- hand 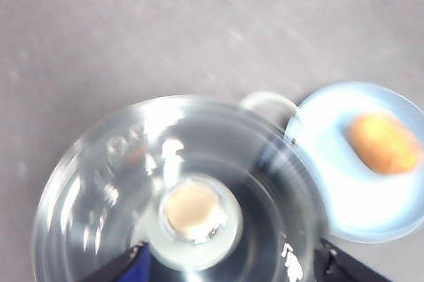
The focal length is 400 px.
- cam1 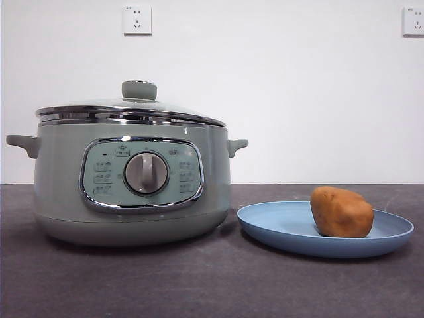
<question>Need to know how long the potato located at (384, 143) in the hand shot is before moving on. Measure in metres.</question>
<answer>0.089</answer>
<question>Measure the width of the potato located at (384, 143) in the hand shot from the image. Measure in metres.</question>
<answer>0.063</answer>
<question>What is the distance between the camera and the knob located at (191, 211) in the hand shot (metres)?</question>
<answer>0.281</answer>
